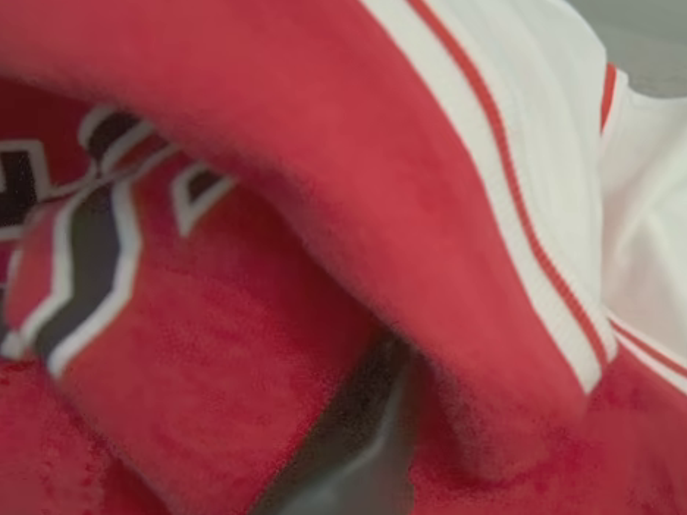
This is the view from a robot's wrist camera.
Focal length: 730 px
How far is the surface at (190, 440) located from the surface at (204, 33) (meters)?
around 0.046m

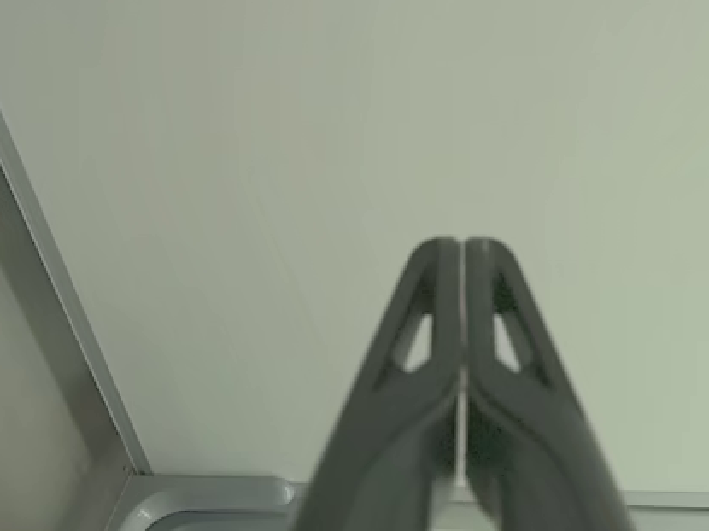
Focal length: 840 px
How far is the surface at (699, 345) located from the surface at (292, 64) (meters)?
around 0.437m

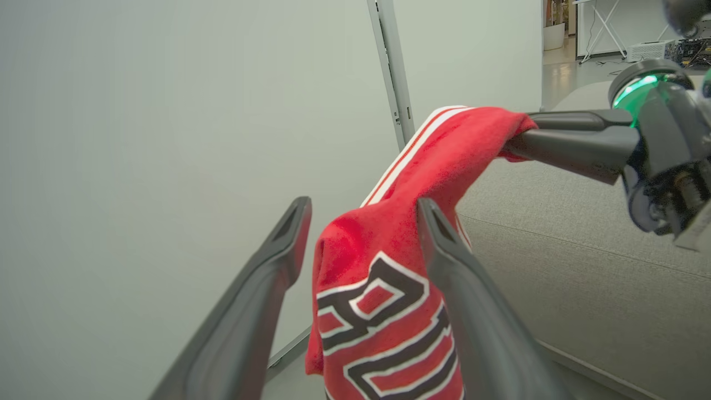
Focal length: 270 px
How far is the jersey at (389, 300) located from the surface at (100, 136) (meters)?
around 0.501m

